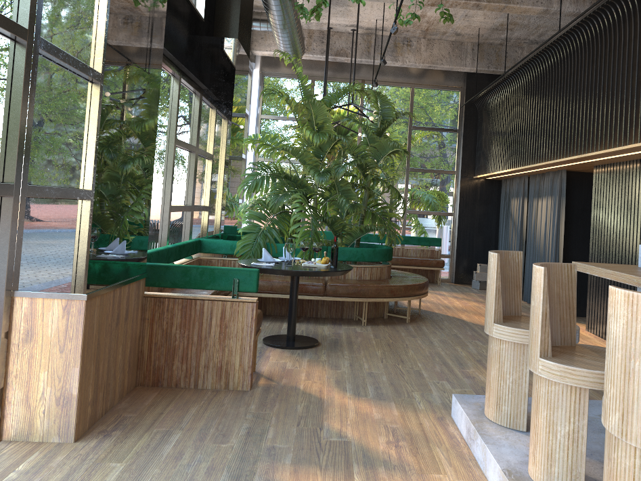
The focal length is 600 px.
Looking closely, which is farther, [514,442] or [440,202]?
[440,202]

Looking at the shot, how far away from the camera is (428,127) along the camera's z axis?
11.3 m

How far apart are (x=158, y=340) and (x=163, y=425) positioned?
823mm

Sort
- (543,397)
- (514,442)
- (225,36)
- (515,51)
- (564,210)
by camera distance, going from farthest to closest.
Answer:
(515,51), (564,210), (225,36), (514,442), (543,397)

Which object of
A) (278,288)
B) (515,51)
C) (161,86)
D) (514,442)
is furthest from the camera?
(515,51)

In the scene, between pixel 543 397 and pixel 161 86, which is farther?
pixel 161 86

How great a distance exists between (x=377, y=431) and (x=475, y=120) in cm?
862

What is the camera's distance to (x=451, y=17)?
6725 millimetres

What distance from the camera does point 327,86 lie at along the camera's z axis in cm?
1141

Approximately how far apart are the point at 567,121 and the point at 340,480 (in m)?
5.29

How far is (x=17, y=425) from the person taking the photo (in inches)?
134

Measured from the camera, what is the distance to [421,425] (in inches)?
151

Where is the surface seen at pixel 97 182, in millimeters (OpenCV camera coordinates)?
(-1201, -318, 3347)

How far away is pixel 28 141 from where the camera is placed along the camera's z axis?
331 centimetres

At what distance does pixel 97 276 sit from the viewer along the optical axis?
3496mm

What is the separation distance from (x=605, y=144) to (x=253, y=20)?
19.6 feet

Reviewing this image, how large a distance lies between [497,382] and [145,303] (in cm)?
243

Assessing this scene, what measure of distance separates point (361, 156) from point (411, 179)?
363 cm

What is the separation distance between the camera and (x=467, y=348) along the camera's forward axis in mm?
5997

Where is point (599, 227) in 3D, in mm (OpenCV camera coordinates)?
(3325, -140, 6938)

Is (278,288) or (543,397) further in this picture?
(278,288)

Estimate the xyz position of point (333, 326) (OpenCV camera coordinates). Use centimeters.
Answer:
(15, 94, 679)

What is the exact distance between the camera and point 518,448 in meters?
3.13
